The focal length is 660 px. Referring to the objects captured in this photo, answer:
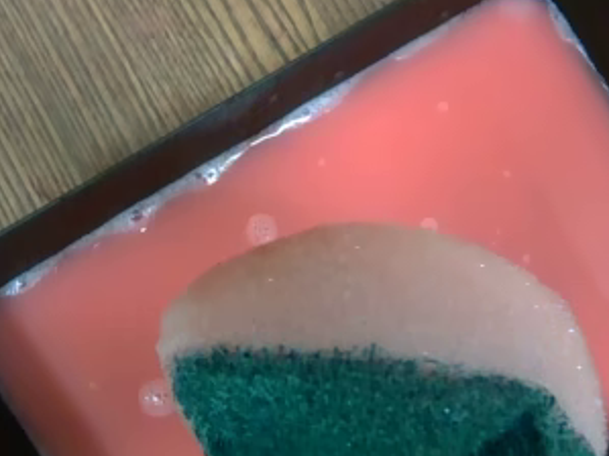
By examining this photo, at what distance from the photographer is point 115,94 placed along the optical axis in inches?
10.34

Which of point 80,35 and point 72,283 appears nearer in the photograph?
point 72,283

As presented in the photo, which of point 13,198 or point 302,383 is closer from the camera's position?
point 302,383

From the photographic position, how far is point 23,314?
239 millimetres

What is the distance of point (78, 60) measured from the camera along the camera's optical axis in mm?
264

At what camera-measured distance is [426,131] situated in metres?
0.259

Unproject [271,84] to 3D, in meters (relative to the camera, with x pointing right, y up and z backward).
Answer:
(-0.010, 0.048, -0.228)

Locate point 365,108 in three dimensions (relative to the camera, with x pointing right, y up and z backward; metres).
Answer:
(0.024, 0.045, -0.258)

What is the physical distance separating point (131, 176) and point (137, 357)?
6.5cm

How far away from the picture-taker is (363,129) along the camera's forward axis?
25.7 cm

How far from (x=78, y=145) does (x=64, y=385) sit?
0.089 metres

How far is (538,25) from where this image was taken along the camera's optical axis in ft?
0.874

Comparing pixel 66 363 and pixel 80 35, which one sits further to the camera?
pixel 80 35

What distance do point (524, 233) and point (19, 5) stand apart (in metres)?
0.213

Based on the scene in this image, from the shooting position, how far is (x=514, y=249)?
0.254m

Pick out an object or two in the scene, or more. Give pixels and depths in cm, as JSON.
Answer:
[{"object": "red tray", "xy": [516, 133], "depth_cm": 26.0}]

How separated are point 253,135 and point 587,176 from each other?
0.435 feet

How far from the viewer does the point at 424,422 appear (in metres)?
0.064
